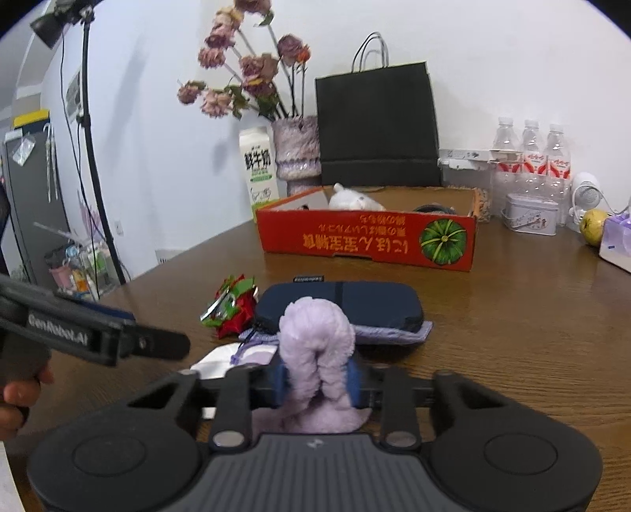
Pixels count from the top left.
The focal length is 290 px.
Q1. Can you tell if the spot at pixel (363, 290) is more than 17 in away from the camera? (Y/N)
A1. N

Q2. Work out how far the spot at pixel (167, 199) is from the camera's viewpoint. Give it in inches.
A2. 42.4 in

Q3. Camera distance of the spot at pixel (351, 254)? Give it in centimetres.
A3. 40.1 cm

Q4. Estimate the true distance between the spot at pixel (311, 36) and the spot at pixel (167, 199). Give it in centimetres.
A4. 85.2 cm

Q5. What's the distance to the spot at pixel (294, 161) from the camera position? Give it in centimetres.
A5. 62.0 cm

